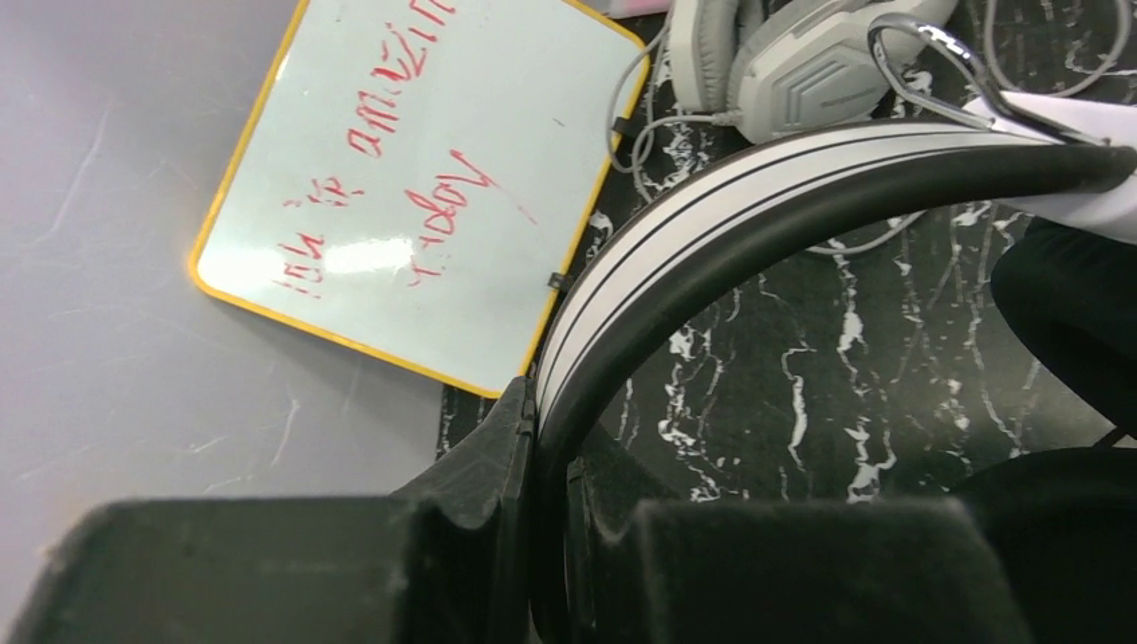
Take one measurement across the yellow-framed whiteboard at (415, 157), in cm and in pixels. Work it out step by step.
Physical span ≈ 27.8 cm
Edge pixels: (259, 95), (583, 225)
Span in pixels = √((583 − 259)² + (225 − 95)²) = 349 px
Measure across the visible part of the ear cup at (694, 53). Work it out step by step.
Physical span ≈ 4.6 cm
Edge pixels: (669, 52), (733, 56)
Span in pixels = √((733 − 669)² + (56 − 52)²) = 64 px
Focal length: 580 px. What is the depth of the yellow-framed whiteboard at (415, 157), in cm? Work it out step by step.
Depth = focal length × physical span ÷ span in pixels = 580 × 27.8 ÷ 349 = 46.2 cm
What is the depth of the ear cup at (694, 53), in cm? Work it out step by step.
Depth = focal length × physical span ÷ span in pixels = 580 × 4.6 ÷ 64 = 41.7 cm
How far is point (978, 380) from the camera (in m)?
0.34
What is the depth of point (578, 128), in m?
0.51
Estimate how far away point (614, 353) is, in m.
0.09
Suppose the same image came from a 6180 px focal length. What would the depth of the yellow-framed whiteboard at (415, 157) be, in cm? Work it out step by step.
Depth = focal length × physical span ÷ span in pixels = 6180 × 27.8 ÷ 349 = 492.3 cm
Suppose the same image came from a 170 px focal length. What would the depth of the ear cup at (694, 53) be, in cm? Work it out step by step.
Depth = focal length × physical span ÷ span in pixels = 170 × 4.6 ÷ 64 = 12.2 cm
